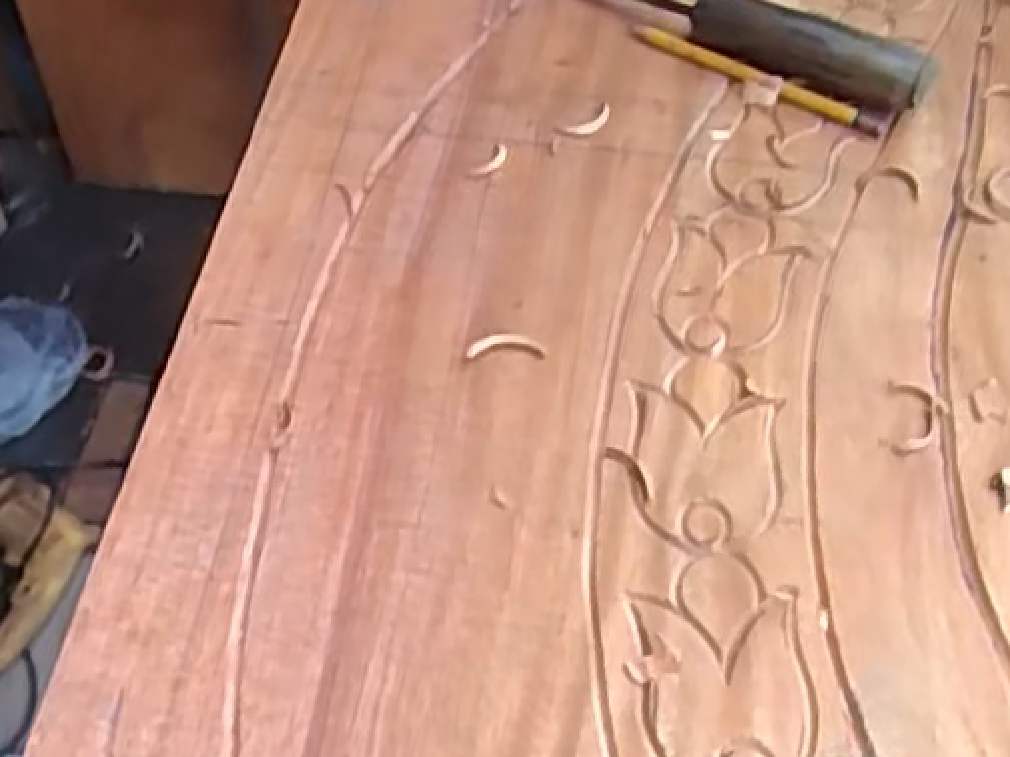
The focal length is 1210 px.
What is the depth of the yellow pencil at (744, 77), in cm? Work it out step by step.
Edge pixels: (632, 30), (884, 130)
Real size across the line of sight ≈ 14.3 cm
Size in pixels = √((884 − 632)² + (130 − 30)²) = 271 px
Depth = focal length × real size / size in pixels = 1210 × 14.3 / 271 = 63.8 cm
